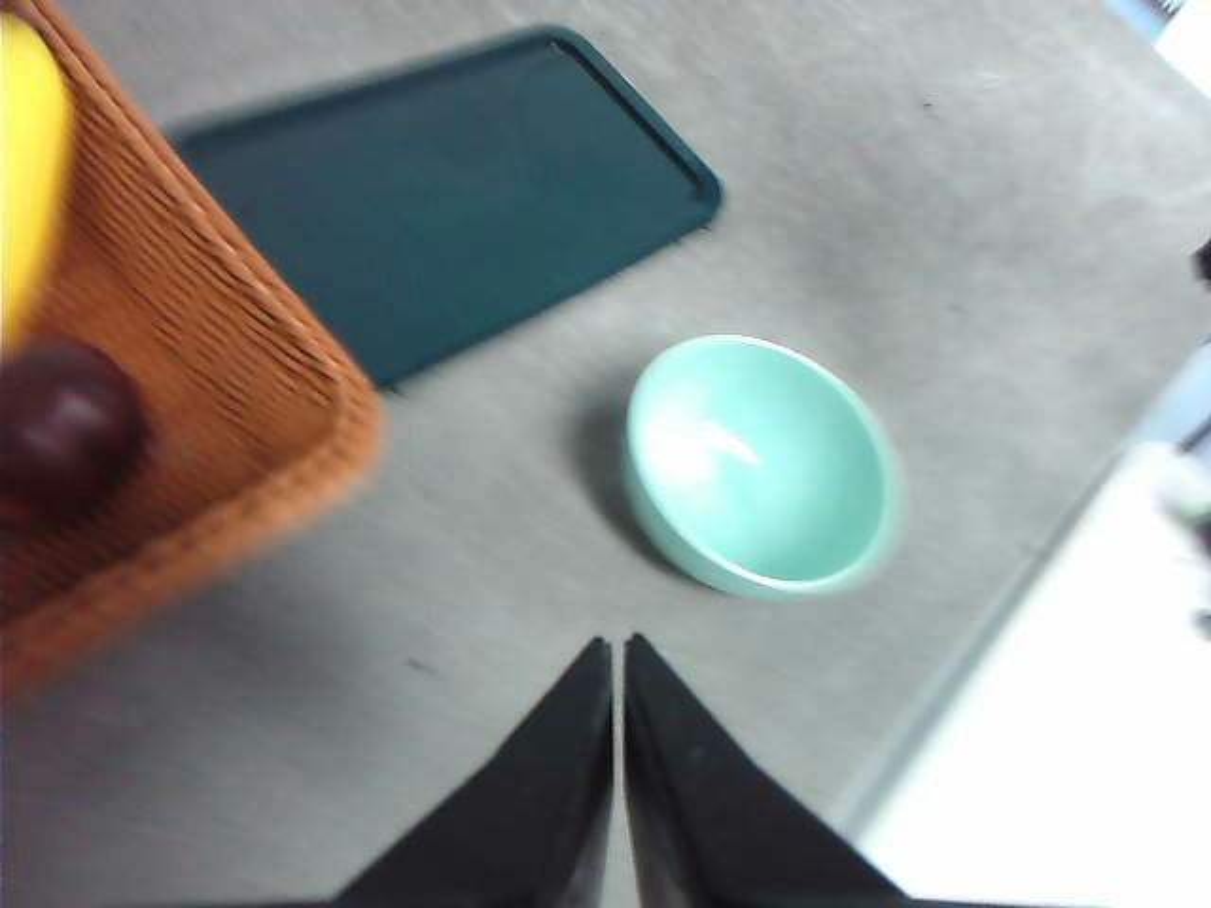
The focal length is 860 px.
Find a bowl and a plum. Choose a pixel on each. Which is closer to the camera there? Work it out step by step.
Bowl: at (761, 464), depth: about 42.8 cm
Plum: at (61, 432), depth: about 26.8 cm
Comparison: 26.8 < 42.8
Closer to the camera: plum
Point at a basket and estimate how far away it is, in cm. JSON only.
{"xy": [207, 407], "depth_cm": 34.4}
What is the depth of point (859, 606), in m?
0.409
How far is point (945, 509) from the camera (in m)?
0.454
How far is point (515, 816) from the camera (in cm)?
7.8
